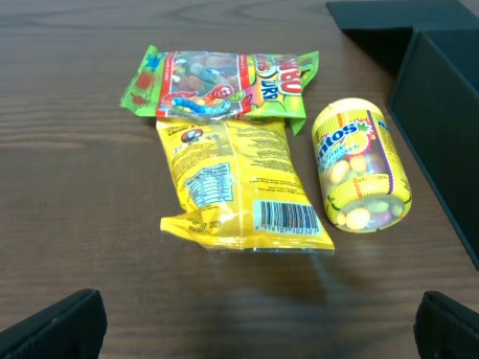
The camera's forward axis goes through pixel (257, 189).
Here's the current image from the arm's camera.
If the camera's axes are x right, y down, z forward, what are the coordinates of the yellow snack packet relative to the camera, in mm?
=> (-6, 11, 200)
